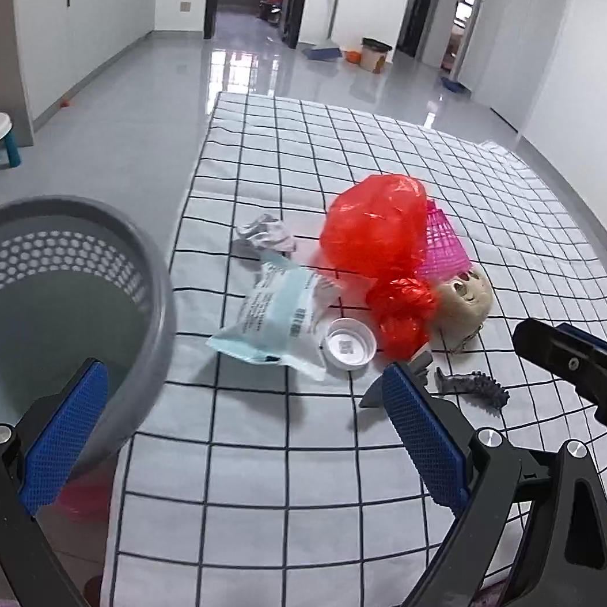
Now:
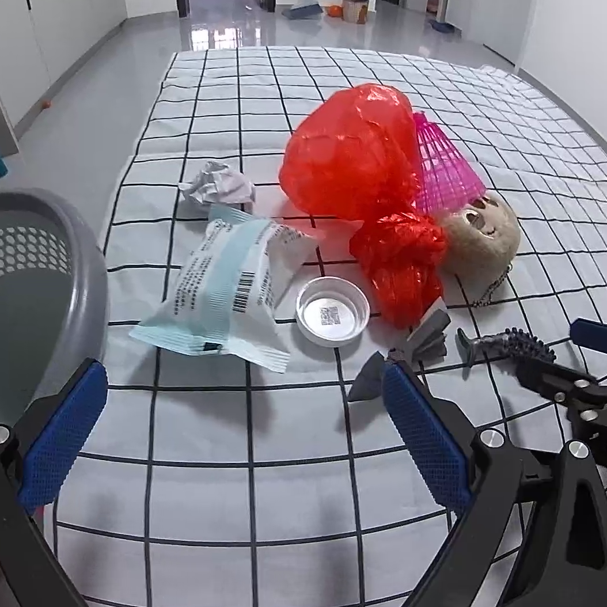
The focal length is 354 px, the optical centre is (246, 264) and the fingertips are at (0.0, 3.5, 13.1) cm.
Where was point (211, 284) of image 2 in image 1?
[274, 314]
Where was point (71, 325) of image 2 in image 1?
[155, 333]
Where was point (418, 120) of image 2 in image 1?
[429, 206]
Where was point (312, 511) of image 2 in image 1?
[328, 487]
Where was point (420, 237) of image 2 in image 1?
[419, 298]
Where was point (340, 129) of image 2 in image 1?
[371, 209]
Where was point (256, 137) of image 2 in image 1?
[293, 193]
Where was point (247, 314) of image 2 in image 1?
[299, 339]
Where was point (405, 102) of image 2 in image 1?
[423, 192]
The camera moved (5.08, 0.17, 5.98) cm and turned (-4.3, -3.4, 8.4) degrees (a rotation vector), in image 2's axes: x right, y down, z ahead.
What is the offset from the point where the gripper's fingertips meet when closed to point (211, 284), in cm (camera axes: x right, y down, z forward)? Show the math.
Same point in image 1: (274, 314)
Lens distortion: small
Without the rotation = (274, 314) rotated by (4.3, 3.4, -8.4) degrees = (300, 281)
Parallax in x = 300 - 211 = 89 px
Pixels from centre = 300 - 246 = 54 px
Depth = (focal length * move right - pixels from centre * move ahead) / parallax = (354 * 5.08 - 54 * 5.98) / 89 = (1798.32 - 322.92) / 89 = 1475.4 / 89 = 16.6 cm
Right of the camera = (x - centre x) * depth / focal length = (211 - 246) * 16.6 / 354 = -1.6 cm
Down from the camera = (y - centre y) * depth / focal length = (284 - 264) * 16.6 / 354 = 0.9 cm
Offset = (right, down, depth) - fingertips = (-1.6, 0.9, 16.6) - (0.0, 3.5, 13.1) = (-1.6, -2.6, 3.5) cm
Would the fingertips close on that exact spot? no
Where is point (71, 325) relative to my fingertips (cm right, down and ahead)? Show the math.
Same point in image 1: (155, 333)
Lens distortion: too large to triangulate
Depth by eye: about 16.5 cm
Right of the camera: about -9.0 cm
Down from the camera: about 3.2 cm
Offset = (right, down, depth) - fingertips = (-9.0, 3.2, 16.5) - (0.0, 3.5, 13.1) = (-9.0, -0.3, 3.4) cm
Would the fingertips close on that exact spot? no
